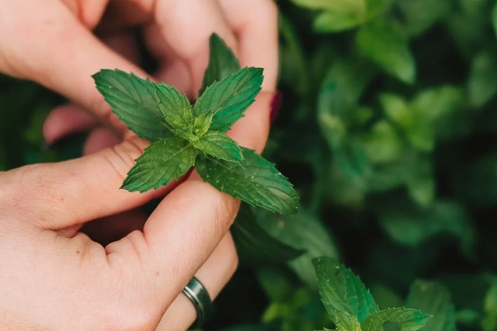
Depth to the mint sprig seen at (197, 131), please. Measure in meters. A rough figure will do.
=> Approximately 0.44 m.
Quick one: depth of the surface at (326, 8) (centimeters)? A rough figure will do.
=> Approximately 54 cm.
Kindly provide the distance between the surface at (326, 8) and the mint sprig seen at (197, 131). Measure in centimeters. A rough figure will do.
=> Approximately 12 cm.
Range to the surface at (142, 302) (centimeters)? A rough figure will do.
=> Approximately 43 cm.
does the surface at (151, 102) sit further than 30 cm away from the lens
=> Yes.
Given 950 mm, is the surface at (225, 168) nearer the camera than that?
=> Yes.
